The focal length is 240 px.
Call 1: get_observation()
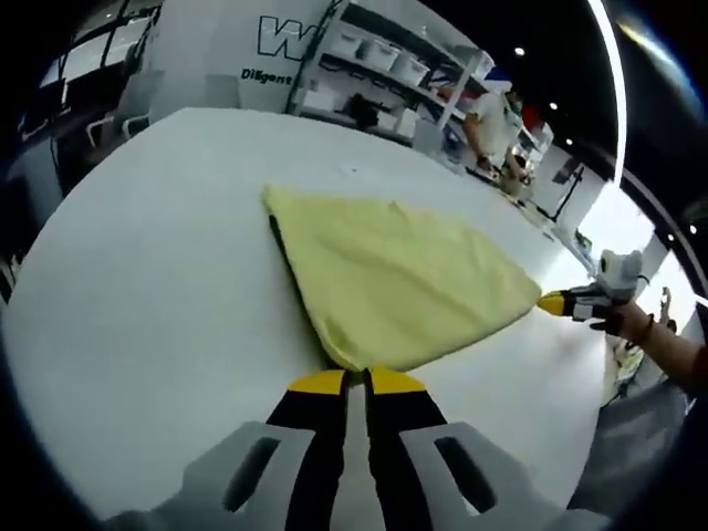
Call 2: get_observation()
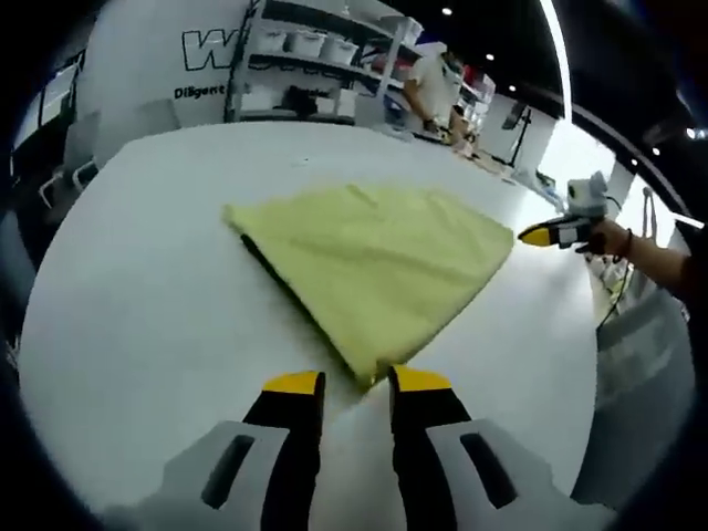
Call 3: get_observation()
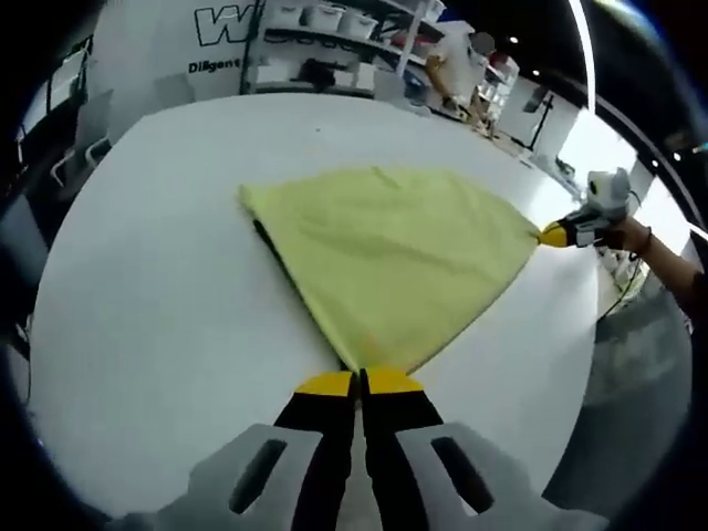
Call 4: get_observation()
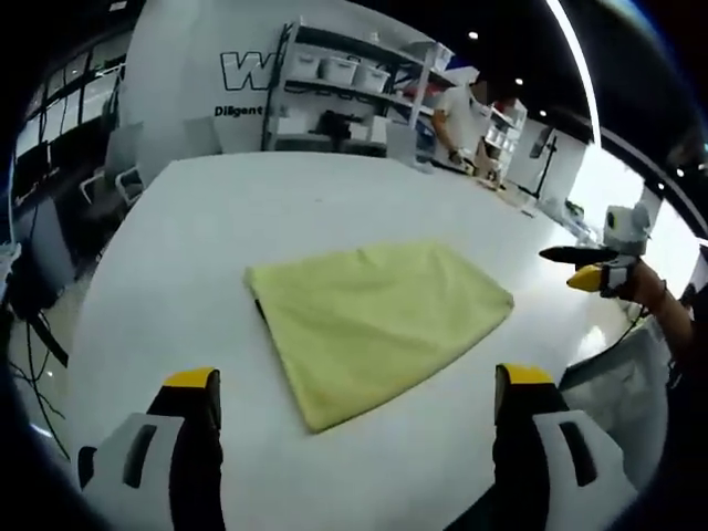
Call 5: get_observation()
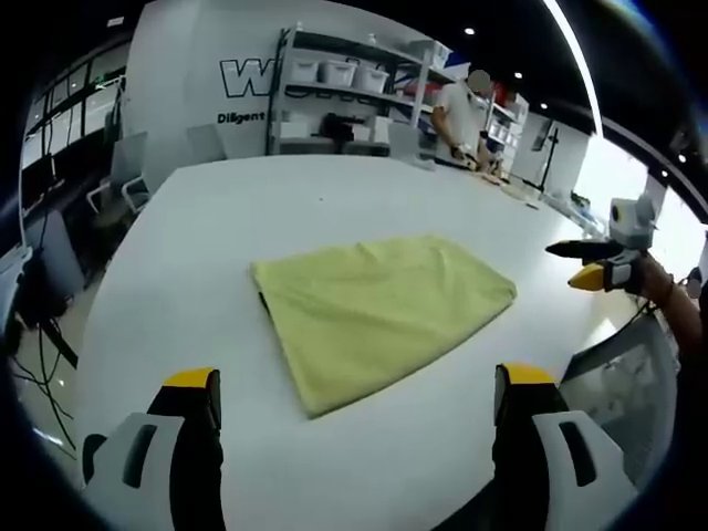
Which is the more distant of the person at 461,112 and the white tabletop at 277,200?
The person sits farther back.
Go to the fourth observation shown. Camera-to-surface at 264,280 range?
I'd say 28.4 cm.
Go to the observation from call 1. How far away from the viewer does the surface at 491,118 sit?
It's 117.9 cm away.
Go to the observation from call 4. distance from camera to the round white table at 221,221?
Looks like 38.2 cm.
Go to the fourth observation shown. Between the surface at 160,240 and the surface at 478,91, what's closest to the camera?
I'd say the surface at 160,240.
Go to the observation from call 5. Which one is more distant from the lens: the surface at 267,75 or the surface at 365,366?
My answer is the surface at 267,75.
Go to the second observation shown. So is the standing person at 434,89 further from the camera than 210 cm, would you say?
no
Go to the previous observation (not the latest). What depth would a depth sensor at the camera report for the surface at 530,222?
It's roughly 97.3 cm from the lens.
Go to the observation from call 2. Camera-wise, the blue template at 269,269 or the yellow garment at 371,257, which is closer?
The nearer one is the blue template.
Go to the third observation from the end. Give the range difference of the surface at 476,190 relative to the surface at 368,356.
21.7 cm more distance.
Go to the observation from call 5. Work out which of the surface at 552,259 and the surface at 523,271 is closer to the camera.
The surface at 523,271, I think.
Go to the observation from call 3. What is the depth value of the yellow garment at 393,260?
The yellow garment at 393,260 sits about 18.5 cm away.
